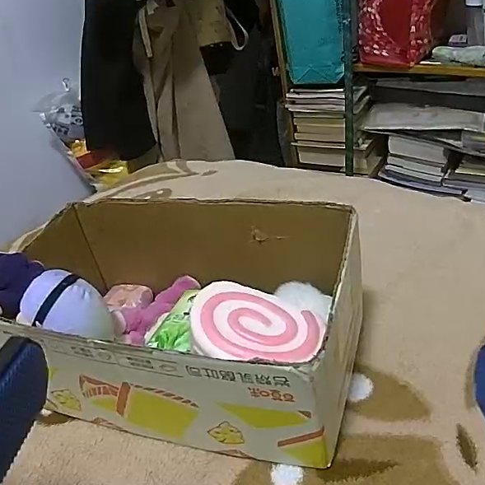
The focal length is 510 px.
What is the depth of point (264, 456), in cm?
29.5
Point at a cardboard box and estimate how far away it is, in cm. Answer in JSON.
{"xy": [180, 403], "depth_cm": 28.3}
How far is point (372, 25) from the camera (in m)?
1.097
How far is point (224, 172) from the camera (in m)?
0.730
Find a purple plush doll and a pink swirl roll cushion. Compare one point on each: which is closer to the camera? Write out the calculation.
Purple plush doll: pixel (53, 296), depth ≈ 30.4 cm
Pink swirl roll cushion: pixel (258, 332), depth ≈ 26.7 cm
Depths: 26.7 < 30.4
Closer to the camera: pink swirl roll cushion
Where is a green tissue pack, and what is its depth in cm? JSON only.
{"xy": [174, 332], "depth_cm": 33.2}
